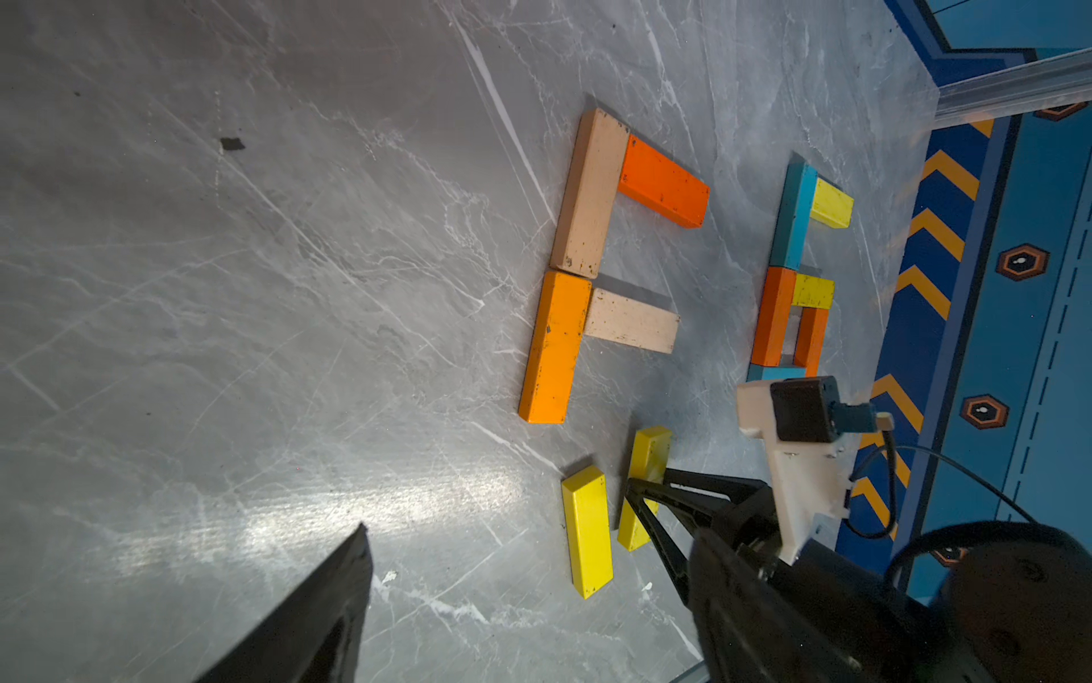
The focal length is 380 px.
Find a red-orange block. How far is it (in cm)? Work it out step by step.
Position in the image: (657, 183)
Edge pixels: (648, 208), (676, 163)
Span in pixels = sqrt((676 - 648)**2 + (208 - 163)**2) = 53 px
Real span ~ 3.6 cm
Depth = focal length * real span / span in pixels = 380 * 3.6 / 53 = 25.8 cm
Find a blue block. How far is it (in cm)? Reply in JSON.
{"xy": [798, 195], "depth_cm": 35.6}
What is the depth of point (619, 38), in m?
0.238
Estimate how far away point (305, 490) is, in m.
0.184
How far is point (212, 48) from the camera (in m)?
0.143
